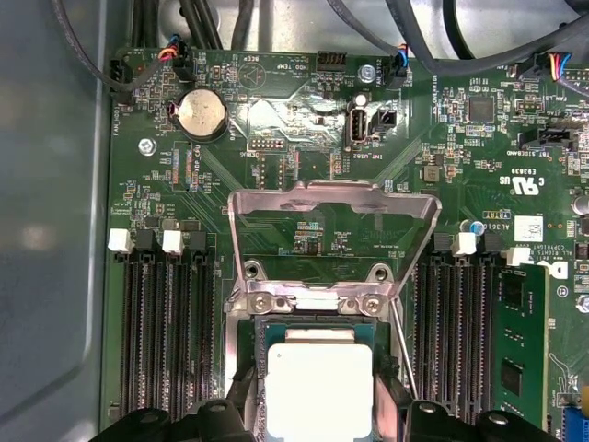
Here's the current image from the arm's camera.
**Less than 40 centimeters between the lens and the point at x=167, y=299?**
Yes

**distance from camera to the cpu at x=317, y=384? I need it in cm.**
14.1

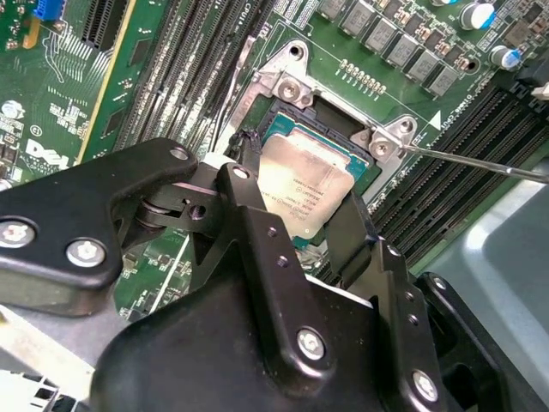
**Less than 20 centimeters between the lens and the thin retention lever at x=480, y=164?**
Yes

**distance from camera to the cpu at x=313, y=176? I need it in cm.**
15.0

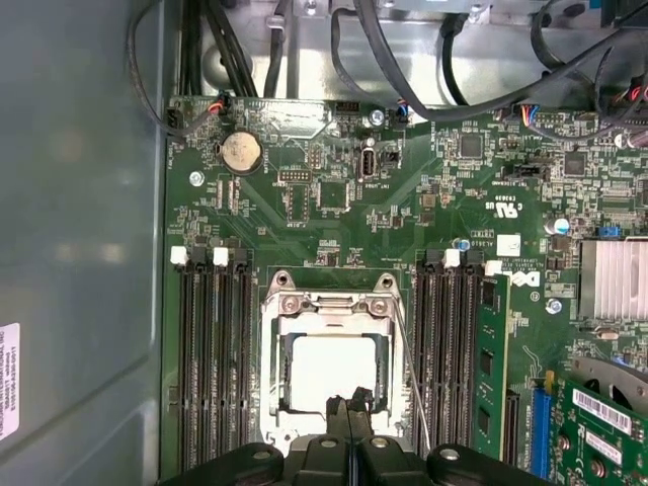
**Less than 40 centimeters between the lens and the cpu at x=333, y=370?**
Yes

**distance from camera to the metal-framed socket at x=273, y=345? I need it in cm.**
21.4

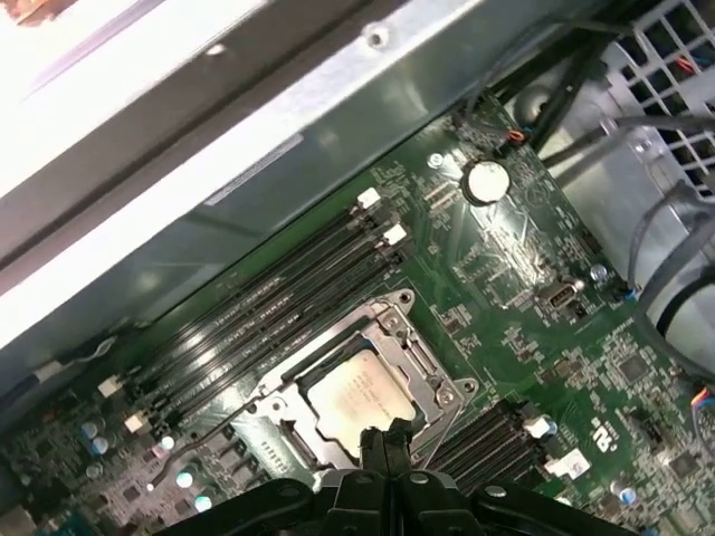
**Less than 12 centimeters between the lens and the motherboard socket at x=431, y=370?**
No

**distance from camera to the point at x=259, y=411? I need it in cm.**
22.2

